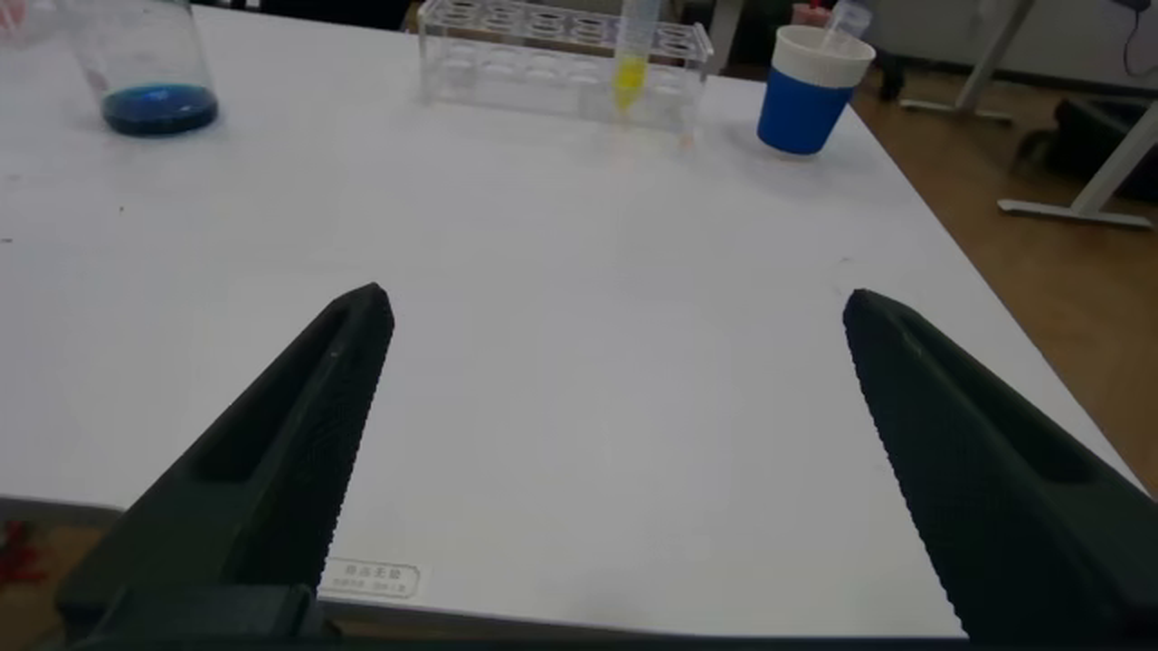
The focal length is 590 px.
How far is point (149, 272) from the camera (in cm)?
32.0
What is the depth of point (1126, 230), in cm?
208.7
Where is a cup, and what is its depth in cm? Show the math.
Position in the image: (818, 73)
Edges: (768, 83), (848, 99)
Size in the image = √((848 - 768)² + (99 - 83)²) = 82 px
True size ≈ 6.4 cm
Depth = focal length × true size / size in the image = 590 × 6.4 / 82 = 46.0 cm
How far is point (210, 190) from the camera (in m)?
0.380
